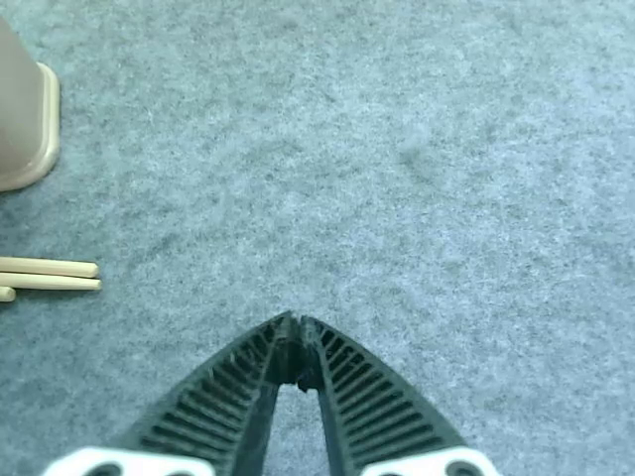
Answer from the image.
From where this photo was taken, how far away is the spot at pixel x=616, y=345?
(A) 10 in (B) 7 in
B
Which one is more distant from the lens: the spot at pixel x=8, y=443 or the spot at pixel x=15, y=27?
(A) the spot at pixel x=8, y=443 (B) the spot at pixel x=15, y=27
B
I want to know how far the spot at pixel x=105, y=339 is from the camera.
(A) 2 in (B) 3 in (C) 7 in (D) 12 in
C
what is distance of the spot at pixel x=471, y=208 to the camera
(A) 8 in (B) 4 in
A
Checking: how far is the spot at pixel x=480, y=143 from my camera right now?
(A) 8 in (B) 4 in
A
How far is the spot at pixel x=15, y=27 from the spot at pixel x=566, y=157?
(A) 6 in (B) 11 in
B
